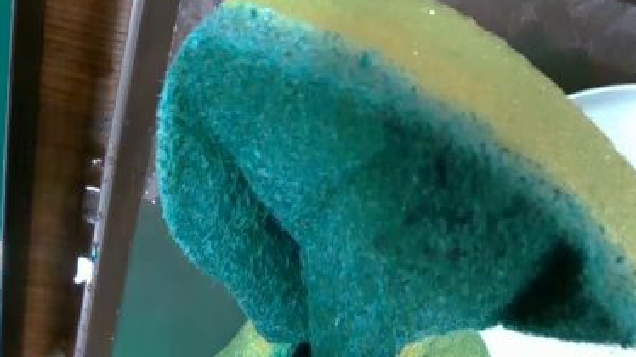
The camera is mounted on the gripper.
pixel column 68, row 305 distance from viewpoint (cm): 24.5
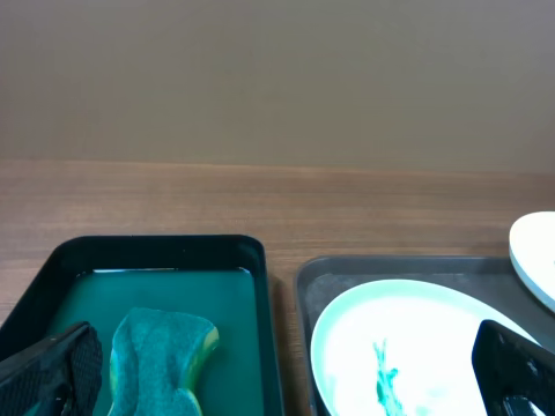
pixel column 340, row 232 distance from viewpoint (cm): 46.2
